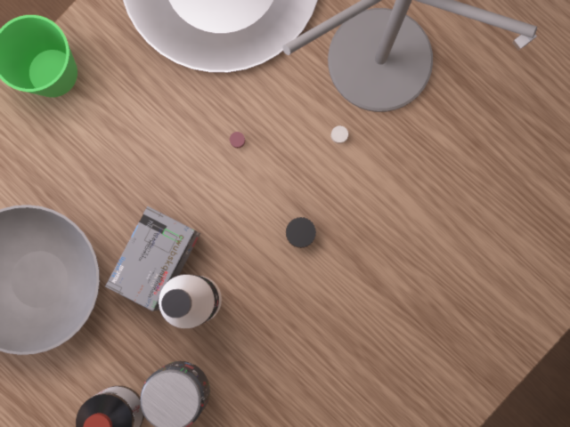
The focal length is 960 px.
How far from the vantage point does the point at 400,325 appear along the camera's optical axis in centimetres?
120.5

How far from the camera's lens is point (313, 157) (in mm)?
1221

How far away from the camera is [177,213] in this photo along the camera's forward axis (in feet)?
3.99

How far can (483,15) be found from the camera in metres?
0.90

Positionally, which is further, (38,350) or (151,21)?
(151,21)

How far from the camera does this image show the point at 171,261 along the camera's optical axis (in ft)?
3.73

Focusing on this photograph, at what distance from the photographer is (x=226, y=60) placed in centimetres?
121.5

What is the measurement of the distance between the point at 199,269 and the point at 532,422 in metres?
0.91

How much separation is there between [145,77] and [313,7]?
23.3 centimetres

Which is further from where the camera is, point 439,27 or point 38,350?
point 439,27

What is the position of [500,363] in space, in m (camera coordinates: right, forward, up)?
(0.271, 1.201, -0.188)

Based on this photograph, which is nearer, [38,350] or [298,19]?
[38,350]

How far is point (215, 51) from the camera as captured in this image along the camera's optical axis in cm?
121.9

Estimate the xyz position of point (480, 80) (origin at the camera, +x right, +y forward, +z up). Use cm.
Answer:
(25.1, 122.6, 17.1)

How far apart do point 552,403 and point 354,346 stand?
2.568ft

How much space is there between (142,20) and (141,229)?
27.6 centimetres

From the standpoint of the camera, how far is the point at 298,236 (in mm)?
1185
